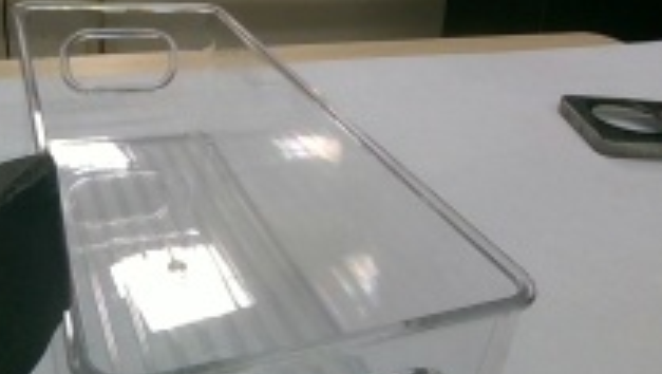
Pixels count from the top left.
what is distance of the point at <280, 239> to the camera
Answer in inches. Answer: Around 11.3 in
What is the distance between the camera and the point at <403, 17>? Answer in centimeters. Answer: Around 197.8 cm
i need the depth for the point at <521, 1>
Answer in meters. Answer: Around 1.648 m
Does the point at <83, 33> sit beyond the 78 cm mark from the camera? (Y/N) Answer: N
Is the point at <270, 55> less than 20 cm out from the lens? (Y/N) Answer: N
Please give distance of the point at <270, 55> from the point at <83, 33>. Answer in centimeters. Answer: Around 10.0 cm
